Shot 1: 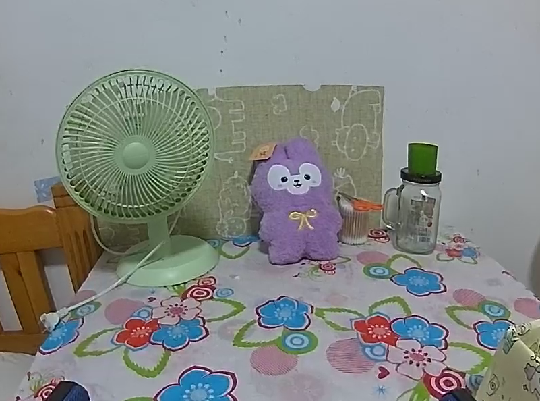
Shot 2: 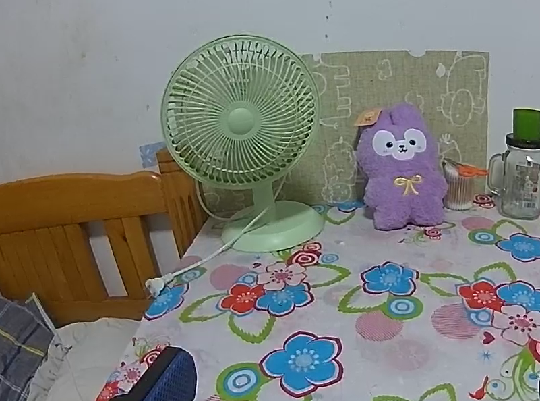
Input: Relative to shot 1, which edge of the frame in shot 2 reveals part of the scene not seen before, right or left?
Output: Left
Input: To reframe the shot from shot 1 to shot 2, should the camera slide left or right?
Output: Left
